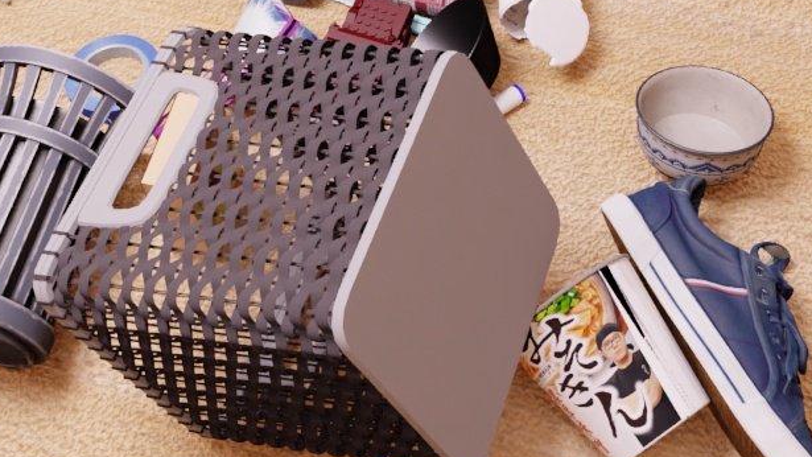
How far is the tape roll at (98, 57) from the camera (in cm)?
116.7
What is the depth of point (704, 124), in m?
1.02
